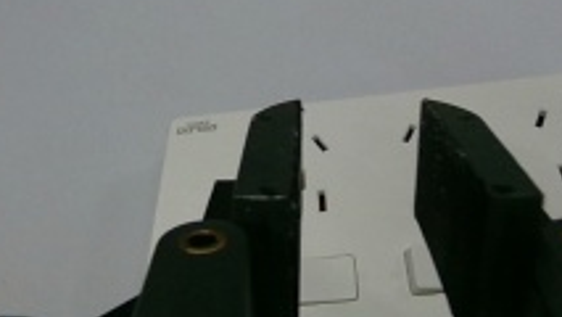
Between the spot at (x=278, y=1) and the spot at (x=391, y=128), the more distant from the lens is the spot at (x=278, y=1).
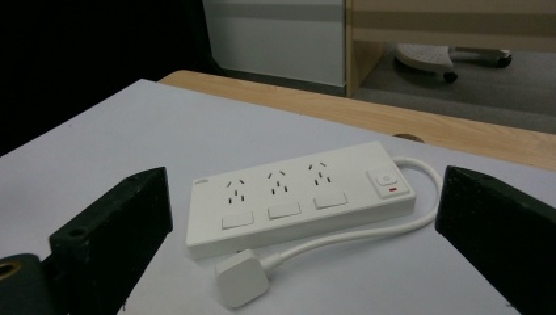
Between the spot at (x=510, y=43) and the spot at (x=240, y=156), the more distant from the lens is the spot at (x=510, y=43).
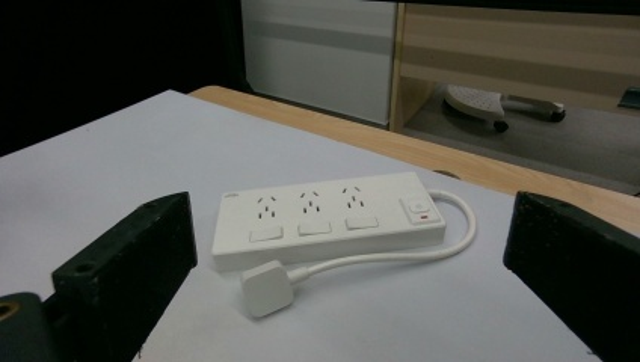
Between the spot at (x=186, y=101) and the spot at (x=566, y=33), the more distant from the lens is the spot at (x=566, y=33).
